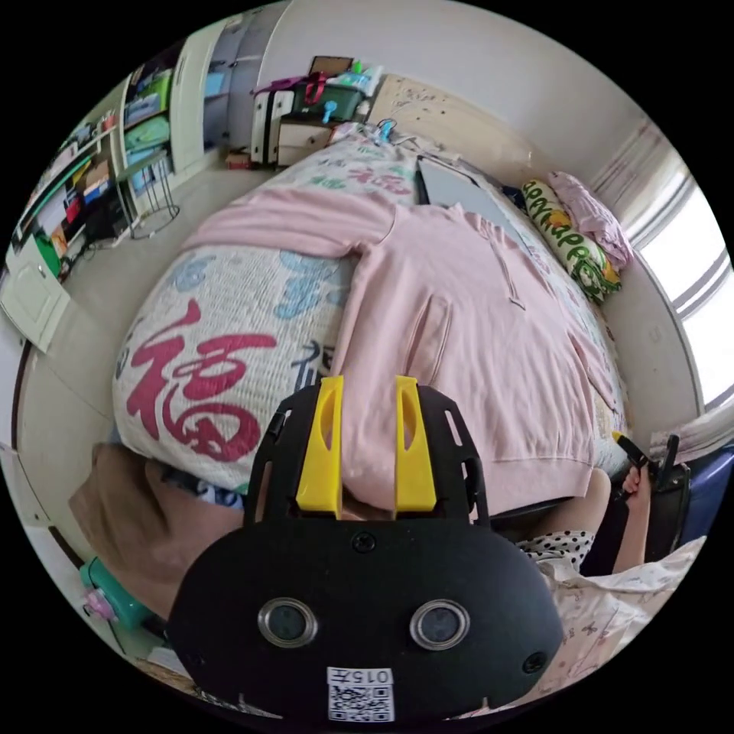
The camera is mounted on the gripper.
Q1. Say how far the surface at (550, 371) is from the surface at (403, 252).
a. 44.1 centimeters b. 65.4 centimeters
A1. a

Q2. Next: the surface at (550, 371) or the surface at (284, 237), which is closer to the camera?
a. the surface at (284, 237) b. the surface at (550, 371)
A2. a

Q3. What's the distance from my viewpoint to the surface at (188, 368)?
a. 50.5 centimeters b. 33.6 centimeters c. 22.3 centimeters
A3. c

